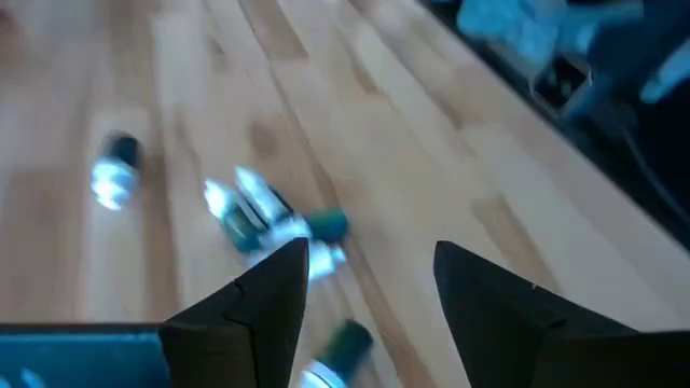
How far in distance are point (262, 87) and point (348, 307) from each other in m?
0.21

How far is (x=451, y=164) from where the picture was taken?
280 mm

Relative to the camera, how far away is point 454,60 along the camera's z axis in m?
0.40

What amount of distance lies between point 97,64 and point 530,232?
1.243 ft

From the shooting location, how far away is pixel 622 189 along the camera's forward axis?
0.29m

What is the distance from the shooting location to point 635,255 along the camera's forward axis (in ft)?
0.80

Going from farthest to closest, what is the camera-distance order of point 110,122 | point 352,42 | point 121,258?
point 352,42, point 110,122, point 121,258

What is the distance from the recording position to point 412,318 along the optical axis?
0.19 meters

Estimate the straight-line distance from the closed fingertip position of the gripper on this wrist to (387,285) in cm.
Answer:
9.8

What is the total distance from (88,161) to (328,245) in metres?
0.17

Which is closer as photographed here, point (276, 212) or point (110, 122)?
point (276, 212)

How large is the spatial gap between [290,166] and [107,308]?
0.14 metres

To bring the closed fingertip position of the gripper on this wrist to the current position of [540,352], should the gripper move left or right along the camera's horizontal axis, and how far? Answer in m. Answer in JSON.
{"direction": "right", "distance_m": 0.023}

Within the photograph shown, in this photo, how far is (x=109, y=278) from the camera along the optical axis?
0.18 metres

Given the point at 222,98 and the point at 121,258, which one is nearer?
the point at 121,258

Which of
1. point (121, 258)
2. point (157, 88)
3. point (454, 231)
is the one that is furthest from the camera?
point (157, 88)

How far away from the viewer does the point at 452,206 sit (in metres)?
0.25

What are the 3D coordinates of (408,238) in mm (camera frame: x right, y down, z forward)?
(39, 27, 226)

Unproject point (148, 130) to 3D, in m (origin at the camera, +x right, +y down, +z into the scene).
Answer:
(-0.147, -0.049, 0.256)

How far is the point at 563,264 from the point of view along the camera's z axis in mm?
229

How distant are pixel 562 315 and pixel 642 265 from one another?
243 mm

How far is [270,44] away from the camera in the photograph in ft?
1.20

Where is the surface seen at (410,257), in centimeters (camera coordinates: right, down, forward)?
(3.9, 3.7, 21.6)

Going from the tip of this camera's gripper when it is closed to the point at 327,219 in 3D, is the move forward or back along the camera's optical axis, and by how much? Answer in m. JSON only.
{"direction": "forward", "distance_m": 0.096}

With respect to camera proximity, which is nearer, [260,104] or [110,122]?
[110,122]

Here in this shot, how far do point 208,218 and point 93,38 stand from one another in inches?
9.90

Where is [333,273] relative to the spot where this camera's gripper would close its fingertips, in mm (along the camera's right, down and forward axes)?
(-18, 25, 92)
